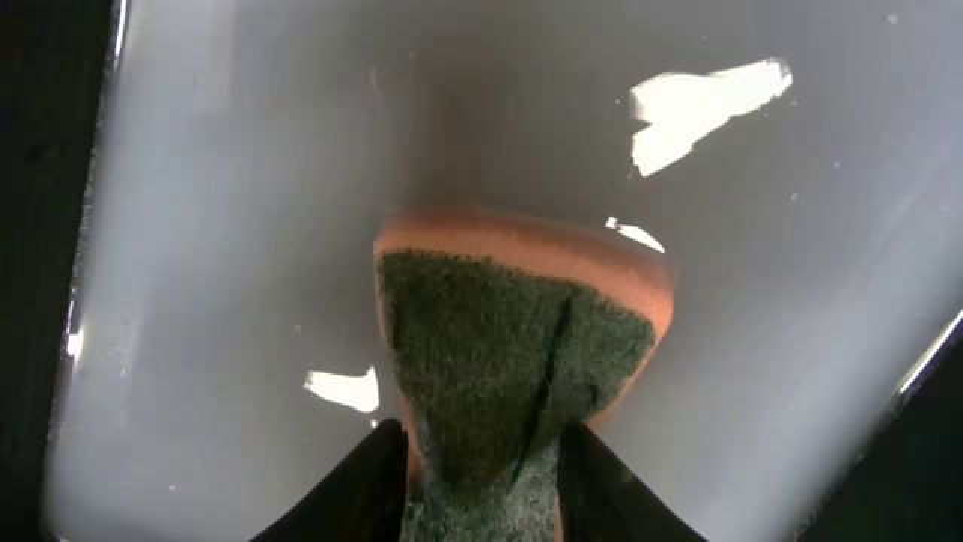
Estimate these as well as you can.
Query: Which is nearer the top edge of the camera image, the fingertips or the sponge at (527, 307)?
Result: the sponge at (527, 307)
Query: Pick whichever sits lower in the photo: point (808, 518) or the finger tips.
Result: point (808, 518)
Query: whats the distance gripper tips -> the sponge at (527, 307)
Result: 35 millimeters
